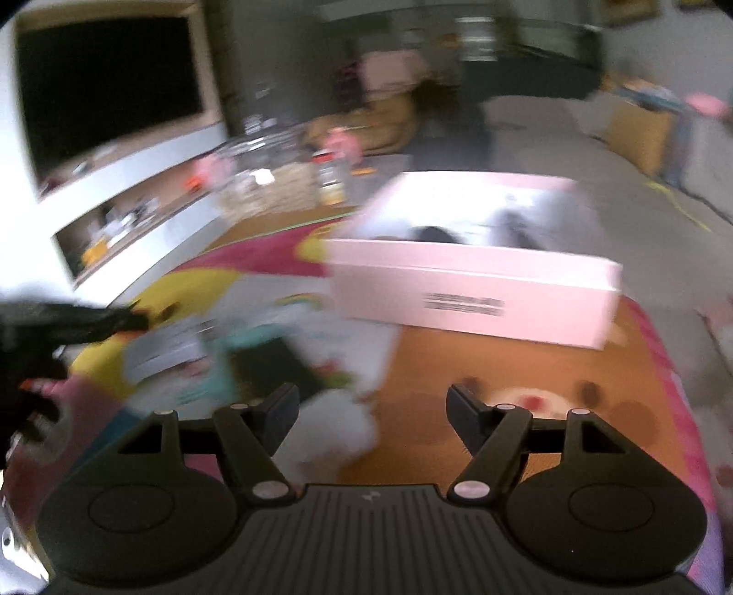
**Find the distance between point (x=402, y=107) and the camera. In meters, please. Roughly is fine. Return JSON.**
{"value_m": 2.0}

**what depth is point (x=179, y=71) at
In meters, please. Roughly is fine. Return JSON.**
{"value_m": 1.8}

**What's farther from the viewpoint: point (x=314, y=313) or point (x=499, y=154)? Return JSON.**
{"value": "point (x=499, y=154)"}

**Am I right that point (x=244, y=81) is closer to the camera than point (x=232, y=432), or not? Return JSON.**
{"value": false}

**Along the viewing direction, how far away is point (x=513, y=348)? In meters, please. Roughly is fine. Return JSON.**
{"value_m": 0.2}

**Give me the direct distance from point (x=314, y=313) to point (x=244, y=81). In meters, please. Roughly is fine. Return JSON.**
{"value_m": 3.3}

